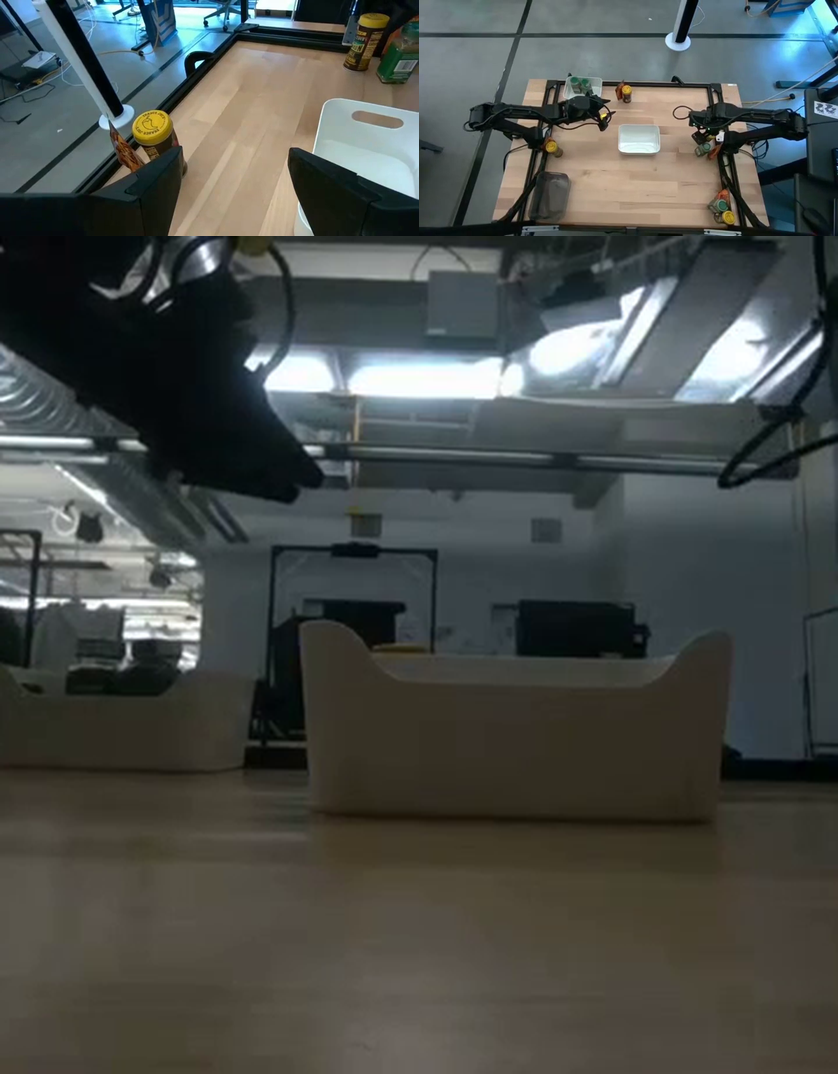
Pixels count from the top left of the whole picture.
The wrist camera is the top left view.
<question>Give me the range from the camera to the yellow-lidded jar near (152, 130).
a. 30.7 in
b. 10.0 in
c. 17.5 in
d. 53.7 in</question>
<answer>b</answer>
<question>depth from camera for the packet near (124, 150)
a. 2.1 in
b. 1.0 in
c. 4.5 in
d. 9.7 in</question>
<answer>d</answer>
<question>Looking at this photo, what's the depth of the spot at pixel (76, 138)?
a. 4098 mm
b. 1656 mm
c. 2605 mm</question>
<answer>b</answer>
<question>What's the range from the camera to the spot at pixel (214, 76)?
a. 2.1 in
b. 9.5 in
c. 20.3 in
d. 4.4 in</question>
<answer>c</answer>
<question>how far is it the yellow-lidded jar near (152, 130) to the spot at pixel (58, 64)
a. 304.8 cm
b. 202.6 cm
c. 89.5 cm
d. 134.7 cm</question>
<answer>a</answer>
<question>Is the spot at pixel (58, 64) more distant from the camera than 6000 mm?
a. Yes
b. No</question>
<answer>b</answer>
